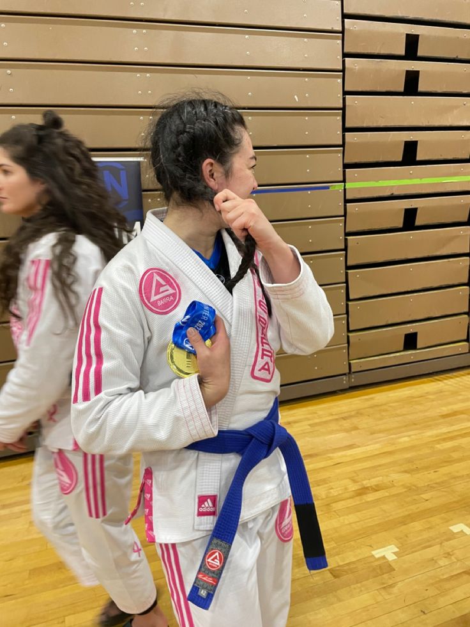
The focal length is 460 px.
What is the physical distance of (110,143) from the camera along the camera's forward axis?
291 cm

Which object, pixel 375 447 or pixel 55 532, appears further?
pixel 375 447

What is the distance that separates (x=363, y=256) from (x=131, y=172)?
1869mm

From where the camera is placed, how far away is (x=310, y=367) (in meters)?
3.55

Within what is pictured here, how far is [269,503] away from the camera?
976mm

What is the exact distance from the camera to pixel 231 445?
918 millimetres

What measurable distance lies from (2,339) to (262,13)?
2710mm

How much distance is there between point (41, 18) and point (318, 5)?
182cm

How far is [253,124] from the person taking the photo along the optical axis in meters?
3.18

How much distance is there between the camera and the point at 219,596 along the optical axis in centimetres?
90

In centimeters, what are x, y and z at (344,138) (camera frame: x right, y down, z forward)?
(81, -130, 342)

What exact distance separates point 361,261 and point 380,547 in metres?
2.22

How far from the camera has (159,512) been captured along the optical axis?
0.91 meters

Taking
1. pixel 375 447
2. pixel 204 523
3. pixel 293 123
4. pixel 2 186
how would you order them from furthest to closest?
pixel 293 123 → pixel 375 447 → pixel 2 186 → pixel 204 523

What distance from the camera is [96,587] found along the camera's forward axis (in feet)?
5.96

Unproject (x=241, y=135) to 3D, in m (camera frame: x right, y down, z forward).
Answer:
(0.01, -0.35, 0.92)

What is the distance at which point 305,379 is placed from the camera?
356cm

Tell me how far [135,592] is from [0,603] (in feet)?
2.42

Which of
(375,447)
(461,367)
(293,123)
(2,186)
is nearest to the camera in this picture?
(2,186)

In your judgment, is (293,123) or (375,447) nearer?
(375,447)

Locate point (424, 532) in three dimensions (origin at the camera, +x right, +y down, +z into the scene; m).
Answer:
(0.83, 0.95, 2.01)

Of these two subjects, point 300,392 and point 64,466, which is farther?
point 300,392

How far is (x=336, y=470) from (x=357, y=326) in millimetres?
1456
